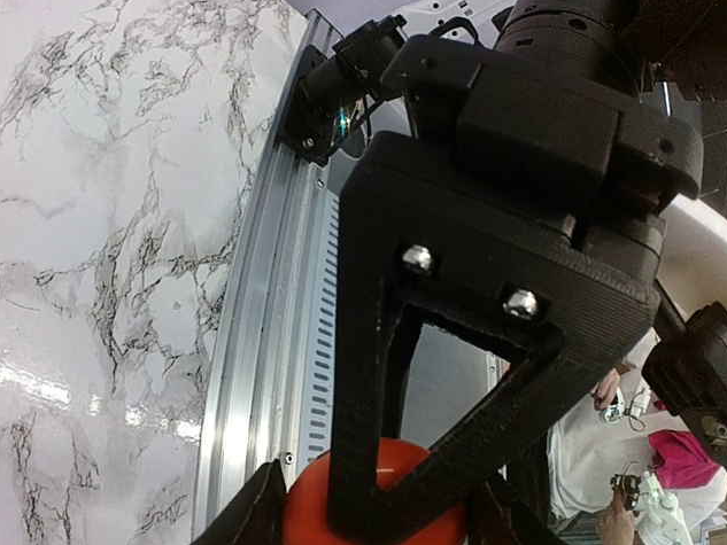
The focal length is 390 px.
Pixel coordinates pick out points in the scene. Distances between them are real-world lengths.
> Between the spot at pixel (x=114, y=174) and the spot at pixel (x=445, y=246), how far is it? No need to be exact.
26 centimetres
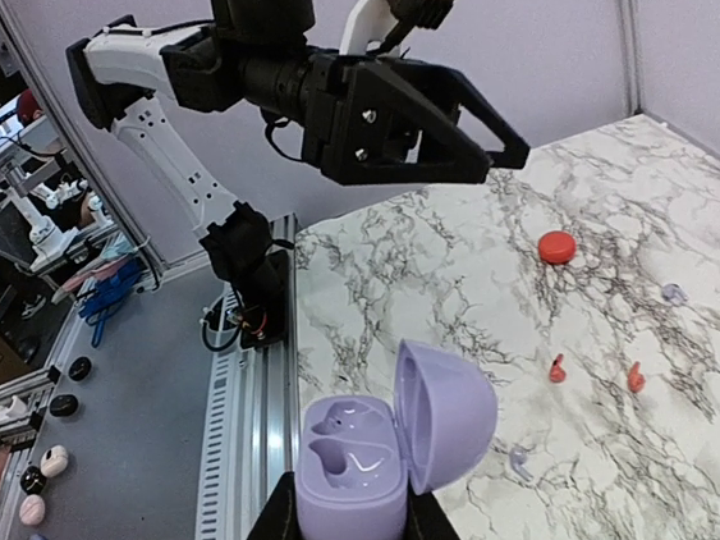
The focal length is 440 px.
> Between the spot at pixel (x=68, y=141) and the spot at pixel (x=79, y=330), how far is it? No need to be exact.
39 centimetres
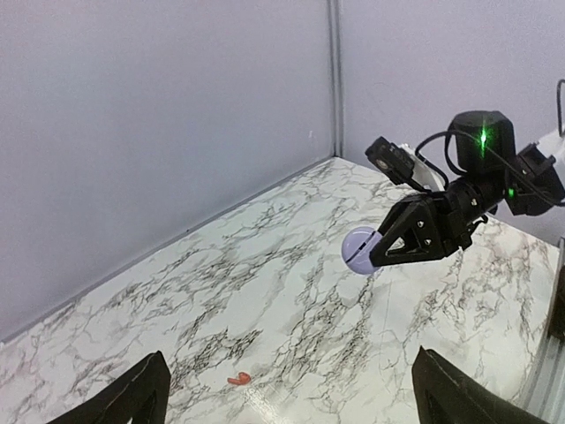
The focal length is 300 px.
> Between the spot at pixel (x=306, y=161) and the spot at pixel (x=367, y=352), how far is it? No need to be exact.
62 centimetres
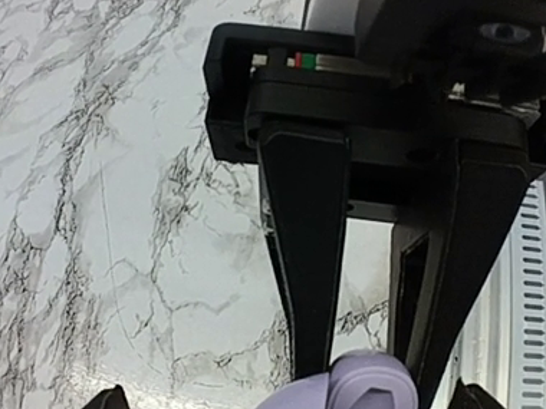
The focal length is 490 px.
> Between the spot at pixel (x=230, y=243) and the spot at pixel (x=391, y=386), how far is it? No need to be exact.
31 centimetres
